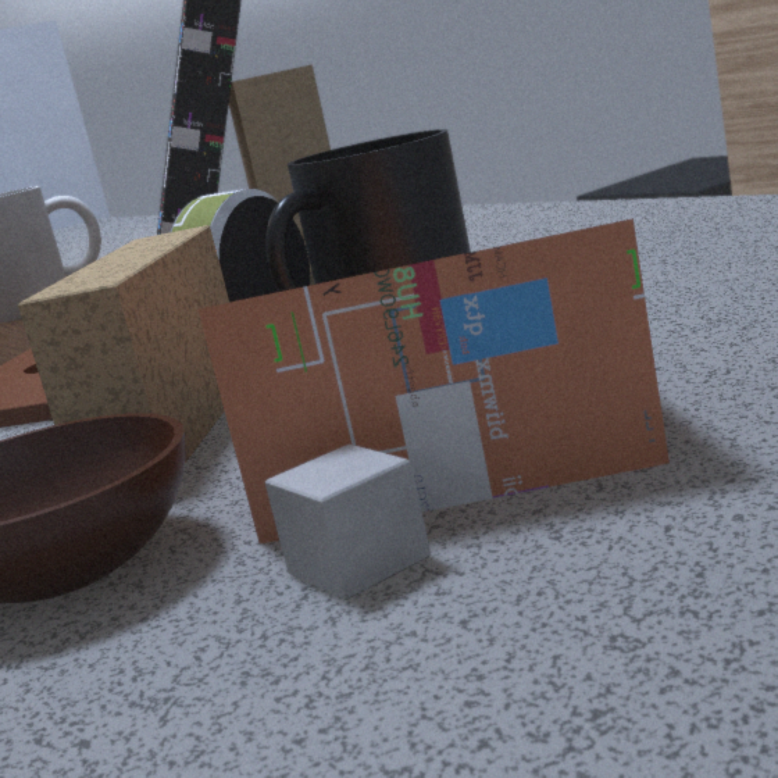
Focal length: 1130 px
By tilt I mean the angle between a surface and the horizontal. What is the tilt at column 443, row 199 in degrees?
~90°
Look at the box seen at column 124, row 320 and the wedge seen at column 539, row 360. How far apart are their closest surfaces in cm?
~3.1 cm
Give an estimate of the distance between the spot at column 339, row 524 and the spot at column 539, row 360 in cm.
~8.2 cm
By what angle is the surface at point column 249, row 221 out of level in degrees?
~90°
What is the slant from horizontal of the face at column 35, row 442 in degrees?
~80°
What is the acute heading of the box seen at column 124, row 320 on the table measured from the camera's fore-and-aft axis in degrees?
~9°
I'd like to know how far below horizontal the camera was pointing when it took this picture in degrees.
~16°
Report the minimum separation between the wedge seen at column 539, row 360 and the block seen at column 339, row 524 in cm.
~1.0 cm
